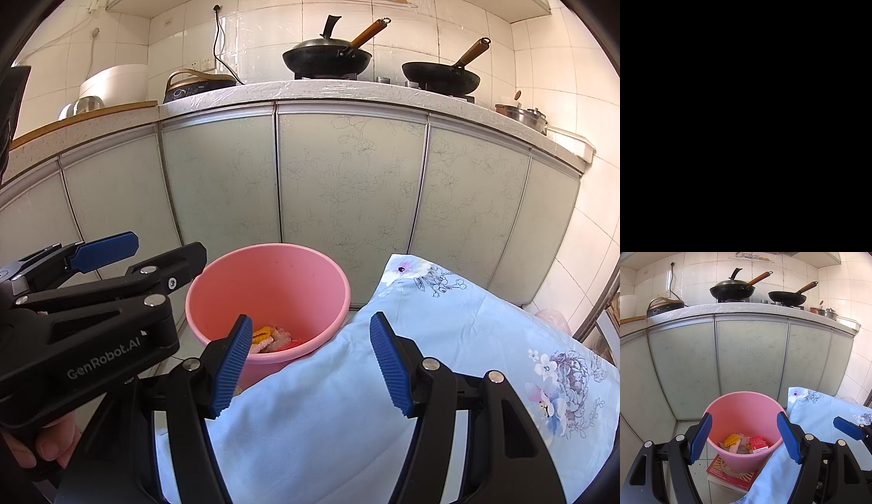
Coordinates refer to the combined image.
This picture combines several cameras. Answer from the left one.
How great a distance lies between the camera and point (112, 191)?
0.42 m

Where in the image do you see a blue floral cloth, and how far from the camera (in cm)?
(446, 349), 23.2 cm

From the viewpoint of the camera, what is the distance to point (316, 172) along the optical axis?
604 mm

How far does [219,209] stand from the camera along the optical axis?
691 millimetres

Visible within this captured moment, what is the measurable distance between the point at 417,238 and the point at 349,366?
1.834 ft

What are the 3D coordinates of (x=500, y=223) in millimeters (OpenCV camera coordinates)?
(626, -109, 600)

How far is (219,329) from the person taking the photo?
0.37m

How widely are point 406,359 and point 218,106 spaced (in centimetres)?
67.6

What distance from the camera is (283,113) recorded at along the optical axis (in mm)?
521

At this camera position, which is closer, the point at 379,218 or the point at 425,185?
the point at 425,185

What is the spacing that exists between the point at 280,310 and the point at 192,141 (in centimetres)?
53.2

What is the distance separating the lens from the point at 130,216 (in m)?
0.50

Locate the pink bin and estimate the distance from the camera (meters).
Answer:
(217, 283), 0.359 meters

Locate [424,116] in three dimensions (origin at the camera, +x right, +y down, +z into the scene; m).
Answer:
(0.288, -0.354, 0.478)

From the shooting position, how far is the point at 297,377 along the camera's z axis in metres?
0.21

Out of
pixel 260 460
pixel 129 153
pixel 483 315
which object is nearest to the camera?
pixel 260 460

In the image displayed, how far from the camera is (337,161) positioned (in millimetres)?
579

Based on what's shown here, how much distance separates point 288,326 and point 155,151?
24.85 inches
